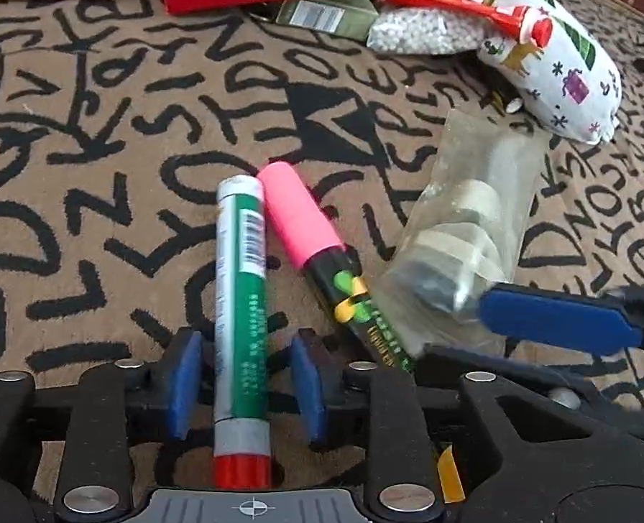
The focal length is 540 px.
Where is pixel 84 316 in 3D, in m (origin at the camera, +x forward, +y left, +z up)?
(0.153, 0.072, -0.018)

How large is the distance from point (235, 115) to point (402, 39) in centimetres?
13.4

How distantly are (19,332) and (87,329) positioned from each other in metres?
0.021

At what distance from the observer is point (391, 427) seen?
0.083 meters

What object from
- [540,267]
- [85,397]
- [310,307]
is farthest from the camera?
[540,267]

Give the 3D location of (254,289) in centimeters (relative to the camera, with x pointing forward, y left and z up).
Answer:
(16.5, 2.1, -0.9)

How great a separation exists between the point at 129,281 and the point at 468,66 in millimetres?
287

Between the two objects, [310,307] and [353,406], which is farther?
[310,307]

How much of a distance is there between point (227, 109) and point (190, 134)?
2.6cm

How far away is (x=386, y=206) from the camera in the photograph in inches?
9.08

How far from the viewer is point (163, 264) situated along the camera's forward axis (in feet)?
0.573

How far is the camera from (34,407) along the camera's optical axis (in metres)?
0.085

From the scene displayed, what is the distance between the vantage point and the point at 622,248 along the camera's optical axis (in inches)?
11.47

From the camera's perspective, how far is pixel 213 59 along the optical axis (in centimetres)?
24.5

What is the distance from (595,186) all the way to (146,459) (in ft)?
1.034

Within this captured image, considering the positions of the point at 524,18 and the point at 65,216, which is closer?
the point at 65,216

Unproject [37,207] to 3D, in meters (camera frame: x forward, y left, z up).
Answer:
(0.166, 0.098, 0.018)

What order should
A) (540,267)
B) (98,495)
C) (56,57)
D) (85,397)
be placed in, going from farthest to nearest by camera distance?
(540,267) > (56,57) > (85,397) > (98,495)

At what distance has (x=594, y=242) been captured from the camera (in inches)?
11.07

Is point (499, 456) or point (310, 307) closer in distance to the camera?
point (499, 456)

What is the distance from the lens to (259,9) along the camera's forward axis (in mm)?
290

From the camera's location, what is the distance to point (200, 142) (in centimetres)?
21.1

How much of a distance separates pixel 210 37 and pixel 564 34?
0.218 meters
